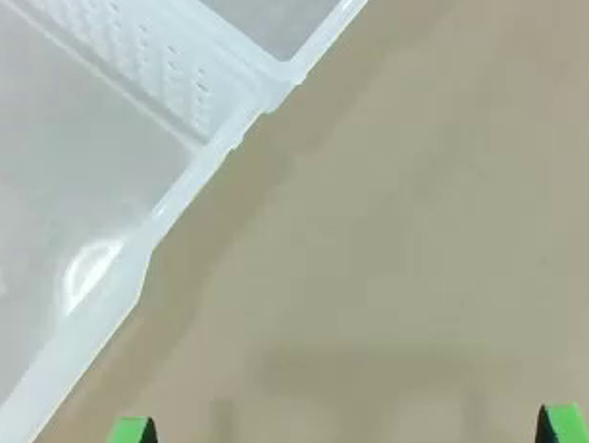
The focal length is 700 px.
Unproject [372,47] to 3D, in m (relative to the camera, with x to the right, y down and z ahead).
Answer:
(0.032, -0.072, 0.281)

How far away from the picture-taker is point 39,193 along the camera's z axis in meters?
0.26

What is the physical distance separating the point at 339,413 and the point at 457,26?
0.17 m

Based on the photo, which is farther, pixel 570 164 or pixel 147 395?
pixel 570 164

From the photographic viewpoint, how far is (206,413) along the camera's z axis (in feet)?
0.83

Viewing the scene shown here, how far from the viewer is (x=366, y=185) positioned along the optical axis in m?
0.27

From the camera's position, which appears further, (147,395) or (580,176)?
(580,176)

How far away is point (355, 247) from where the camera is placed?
10.51 inches

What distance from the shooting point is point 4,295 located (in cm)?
24.9

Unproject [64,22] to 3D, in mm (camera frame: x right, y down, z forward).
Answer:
(-91, -78, 258)

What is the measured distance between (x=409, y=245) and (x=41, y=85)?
0.16 metres

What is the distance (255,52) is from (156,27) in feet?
0.13

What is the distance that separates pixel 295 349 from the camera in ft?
0.85

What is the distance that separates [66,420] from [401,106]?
0.589ft

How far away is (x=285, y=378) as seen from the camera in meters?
0.26

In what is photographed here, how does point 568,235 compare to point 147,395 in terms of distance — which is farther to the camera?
point 568,235

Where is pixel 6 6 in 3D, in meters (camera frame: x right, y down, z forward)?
(-0.121, -0.089, 0.267)

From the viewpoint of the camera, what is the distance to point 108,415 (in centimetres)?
24.9

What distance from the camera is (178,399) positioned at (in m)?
0.25

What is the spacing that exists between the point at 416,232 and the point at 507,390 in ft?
0.24
